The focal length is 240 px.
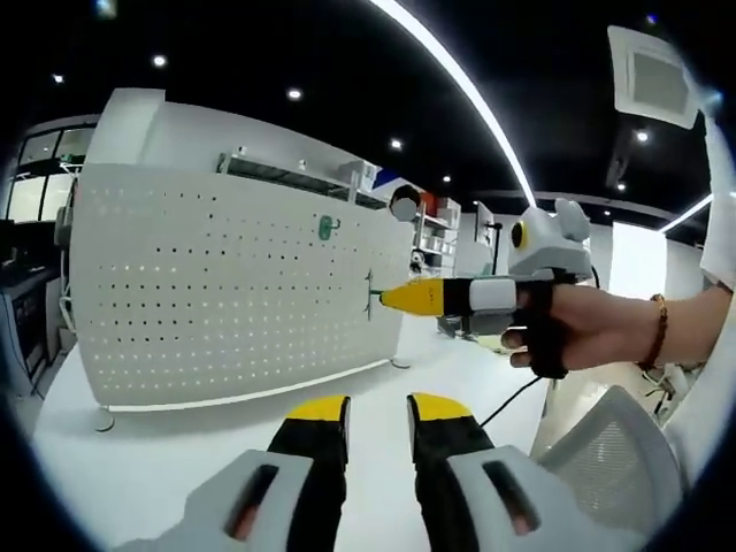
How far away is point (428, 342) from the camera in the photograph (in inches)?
33.22

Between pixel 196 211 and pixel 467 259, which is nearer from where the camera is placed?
pixel 196 211

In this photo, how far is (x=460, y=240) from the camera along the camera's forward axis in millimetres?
5342

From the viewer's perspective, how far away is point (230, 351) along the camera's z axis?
1.100ft

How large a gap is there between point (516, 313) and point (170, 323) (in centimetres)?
41.9

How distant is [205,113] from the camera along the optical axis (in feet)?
5.728

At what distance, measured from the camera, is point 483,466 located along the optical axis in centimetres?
5.1

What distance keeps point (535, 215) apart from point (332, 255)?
1.184 ft

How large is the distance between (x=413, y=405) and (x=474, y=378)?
56.1cm

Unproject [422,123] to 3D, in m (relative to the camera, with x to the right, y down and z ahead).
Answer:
(0.688, -2.249, 2.891)

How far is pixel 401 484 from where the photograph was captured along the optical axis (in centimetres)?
22.9

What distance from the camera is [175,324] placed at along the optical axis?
10.43 inches

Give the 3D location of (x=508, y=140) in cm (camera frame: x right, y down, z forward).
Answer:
(160.2, -167.5, 221.5)

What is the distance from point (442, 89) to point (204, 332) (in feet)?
9.973

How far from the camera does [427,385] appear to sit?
1.700 feet

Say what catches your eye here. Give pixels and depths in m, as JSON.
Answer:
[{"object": "mounting plate", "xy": [219, 288], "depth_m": 0.312}]

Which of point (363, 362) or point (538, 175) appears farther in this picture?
point (538, 175)

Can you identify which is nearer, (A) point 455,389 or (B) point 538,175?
(A) point 455,389
